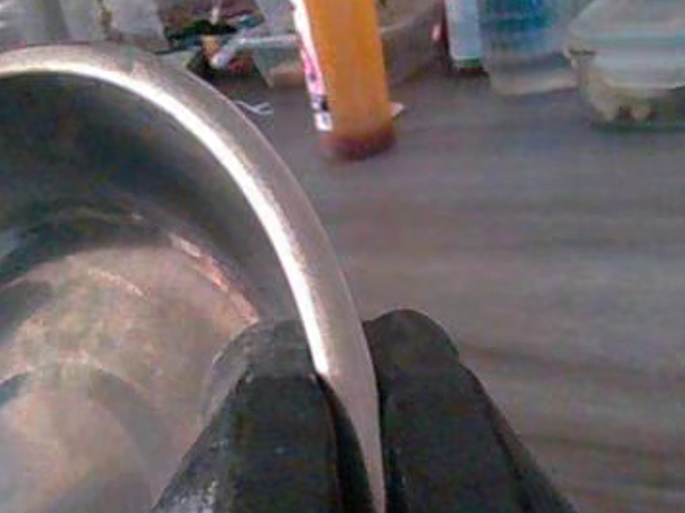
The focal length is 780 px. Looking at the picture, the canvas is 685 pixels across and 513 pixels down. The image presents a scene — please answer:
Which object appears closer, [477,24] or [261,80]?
[477,24]

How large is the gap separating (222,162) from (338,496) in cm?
4.7

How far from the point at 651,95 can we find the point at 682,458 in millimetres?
243

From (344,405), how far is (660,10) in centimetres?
43.2

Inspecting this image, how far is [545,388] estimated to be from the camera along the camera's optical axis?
27.3 cm

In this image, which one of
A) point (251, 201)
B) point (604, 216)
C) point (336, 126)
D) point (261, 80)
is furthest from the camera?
point (261, 80)

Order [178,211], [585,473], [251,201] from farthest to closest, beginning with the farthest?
[585,473] → [178,211] → [251,201]

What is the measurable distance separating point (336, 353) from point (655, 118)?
1.319 feet

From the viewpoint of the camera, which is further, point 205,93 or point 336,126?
point 336,126

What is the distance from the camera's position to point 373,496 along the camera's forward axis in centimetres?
6.8

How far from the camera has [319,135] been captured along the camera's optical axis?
497 mm

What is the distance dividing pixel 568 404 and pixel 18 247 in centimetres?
18.4

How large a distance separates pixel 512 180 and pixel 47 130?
321 millimetres

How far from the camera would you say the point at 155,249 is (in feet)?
0.47

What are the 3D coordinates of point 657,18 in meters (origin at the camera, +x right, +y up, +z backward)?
(0.166, 0.126, -0.431)

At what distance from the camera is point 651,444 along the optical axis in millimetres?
242

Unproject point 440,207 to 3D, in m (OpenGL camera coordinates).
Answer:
(0.050, 0.025, -0.410)

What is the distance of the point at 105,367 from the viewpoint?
147 millimetres

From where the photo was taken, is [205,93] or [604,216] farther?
[604,216]

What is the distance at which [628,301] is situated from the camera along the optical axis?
1.013 ft

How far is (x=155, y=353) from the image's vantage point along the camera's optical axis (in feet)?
0.46

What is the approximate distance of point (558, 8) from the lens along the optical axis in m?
0.51

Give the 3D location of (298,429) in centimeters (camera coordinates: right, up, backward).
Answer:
(-0.4, -1.5, -6.6)
